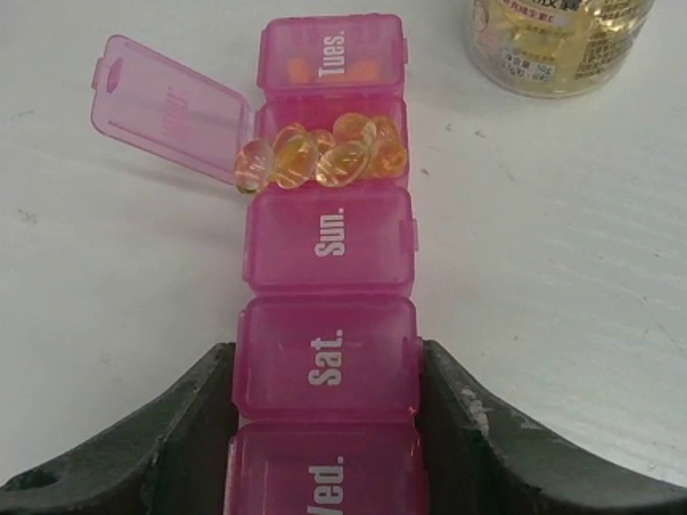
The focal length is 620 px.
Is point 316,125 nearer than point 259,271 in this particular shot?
No

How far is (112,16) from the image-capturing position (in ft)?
0.702

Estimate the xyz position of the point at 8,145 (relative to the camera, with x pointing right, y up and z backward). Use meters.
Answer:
(-0.104, 0.035, -0.191)

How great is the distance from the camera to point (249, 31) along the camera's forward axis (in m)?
0.208

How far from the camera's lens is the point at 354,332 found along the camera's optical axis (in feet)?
0.437

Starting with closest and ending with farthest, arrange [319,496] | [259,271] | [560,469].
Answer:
[560,469]
[319,496]
[259,271]

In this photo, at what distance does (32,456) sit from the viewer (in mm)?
149

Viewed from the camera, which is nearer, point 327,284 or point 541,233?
point 327,284

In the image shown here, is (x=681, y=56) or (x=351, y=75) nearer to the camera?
(x=351, y=75)

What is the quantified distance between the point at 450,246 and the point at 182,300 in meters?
0.073

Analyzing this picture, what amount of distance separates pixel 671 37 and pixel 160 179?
0.165m

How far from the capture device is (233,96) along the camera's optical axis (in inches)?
6.32

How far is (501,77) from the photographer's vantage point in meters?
0.188

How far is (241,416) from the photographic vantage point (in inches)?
5.29

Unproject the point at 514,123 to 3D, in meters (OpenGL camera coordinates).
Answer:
(0.050, 0.040, -0.186)

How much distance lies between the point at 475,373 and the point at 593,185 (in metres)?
0.065

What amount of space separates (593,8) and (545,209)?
5.2 cm

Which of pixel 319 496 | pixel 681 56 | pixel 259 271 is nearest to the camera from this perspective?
pixel 319 496

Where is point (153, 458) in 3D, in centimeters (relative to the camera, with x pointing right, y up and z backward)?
(-2.5, -2.6, -8.0)

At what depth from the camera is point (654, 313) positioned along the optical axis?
15.8 cm

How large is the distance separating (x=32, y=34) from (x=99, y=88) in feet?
0.331

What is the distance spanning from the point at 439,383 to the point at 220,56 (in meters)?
0.138

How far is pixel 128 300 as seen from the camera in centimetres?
16.6
